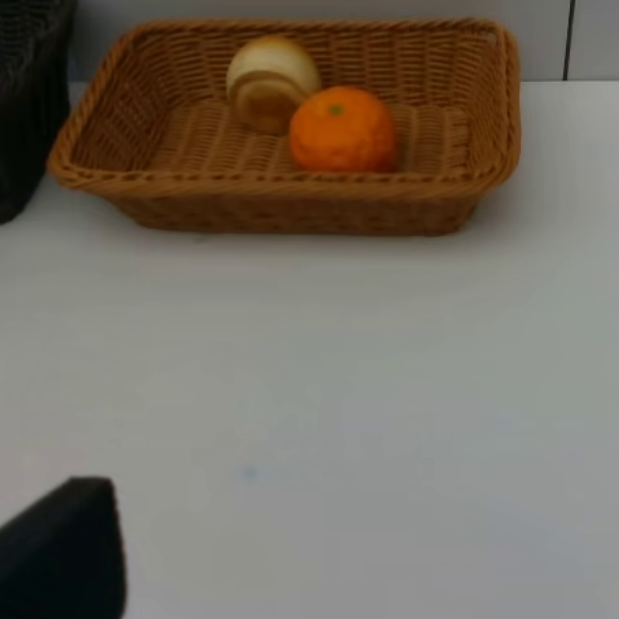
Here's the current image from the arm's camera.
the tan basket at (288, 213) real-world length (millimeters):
291
